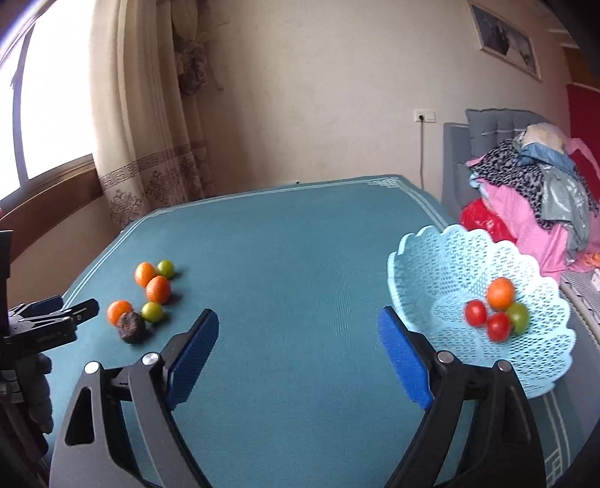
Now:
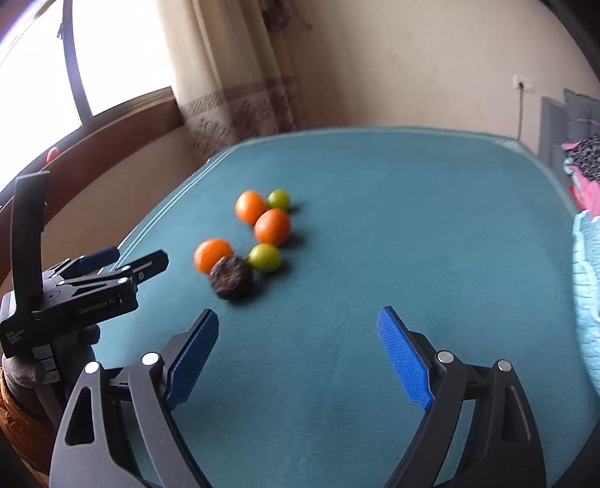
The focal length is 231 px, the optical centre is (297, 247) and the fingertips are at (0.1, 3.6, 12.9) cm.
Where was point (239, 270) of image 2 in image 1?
[135, 321]
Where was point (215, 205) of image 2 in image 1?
[122, 273]
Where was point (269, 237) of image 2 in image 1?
[154, 297]
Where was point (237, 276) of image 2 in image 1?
[134, 325]
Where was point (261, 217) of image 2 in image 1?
[149, 283]
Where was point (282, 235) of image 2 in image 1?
[163, 296]
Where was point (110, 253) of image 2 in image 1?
[55, 301]
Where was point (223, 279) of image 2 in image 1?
[125, 328]
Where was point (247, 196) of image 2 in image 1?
[143, 266]
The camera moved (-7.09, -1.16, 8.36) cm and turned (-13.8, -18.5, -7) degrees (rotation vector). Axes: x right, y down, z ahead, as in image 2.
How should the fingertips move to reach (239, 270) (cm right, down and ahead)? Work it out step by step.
Same point in image 1: (135, 321)
Lens distortion: too large to triangulate
Depth by eye ≈ 20.0 cm
Right of the camera ≈ -5.2 cm
Down from the camera ≈ 2.0 cm
From the fingertips = (right, down, depth) - fingertips = (-5.2, 2.0, 20.0) - (0.1, 3.6, 12.9) = (-5.3, -1.6, 7.1) cm
Is that point where the fingertips would close? no
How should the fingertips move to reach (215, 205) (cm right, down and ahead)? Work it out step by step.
Same point in image 1: (122, 273)
Lens distortion: too large to triangulate
Depth by eye ≈ 34.0 cm
Right of the camera ≈ -12.9 cm
Down from the camera ≈ -6.5 cm
From the fingertips = (right, down, depth) - fingertips = (-12.9, -6.5, 34.0) - (0.1, 3.6, 12.9) = (-13.0, -10.1, 21.1) cm
Is that point where the fingertips would close? no
